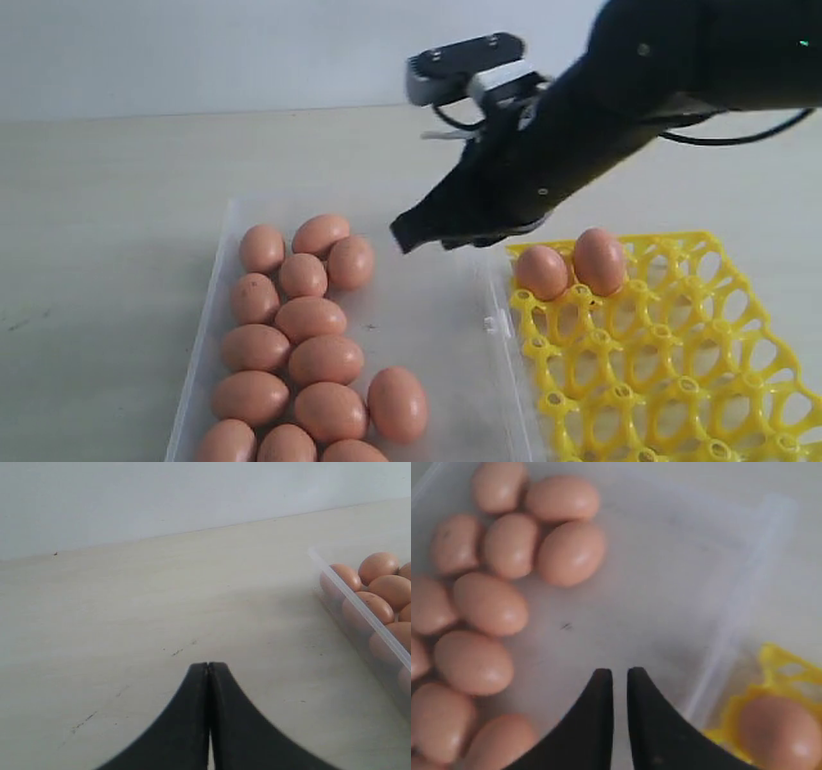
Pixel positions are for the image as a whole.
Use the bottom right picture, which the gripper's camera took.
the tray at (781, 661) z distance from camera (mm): 216
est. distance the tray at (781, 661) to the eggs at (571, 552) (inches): 6.3
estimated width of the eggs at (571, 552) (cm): 4.7
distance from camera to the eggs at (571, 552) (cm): 21.7
